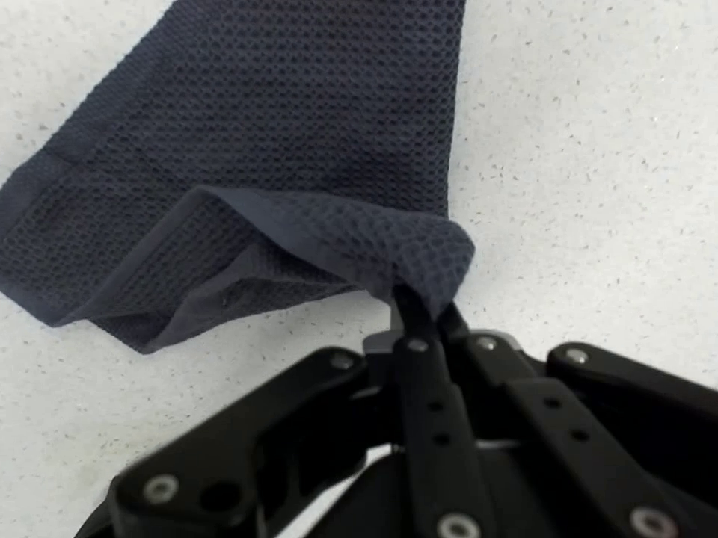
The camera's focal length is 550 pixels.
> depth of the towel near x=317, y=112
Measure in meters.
0.245m or so.
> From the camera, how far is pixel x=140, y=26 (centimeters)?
Maybe 24.0cm.
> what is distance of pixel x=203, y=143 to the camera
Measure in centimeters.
About 25.1cm from the camera.
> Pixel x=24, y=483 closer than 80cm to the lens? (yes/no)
yes
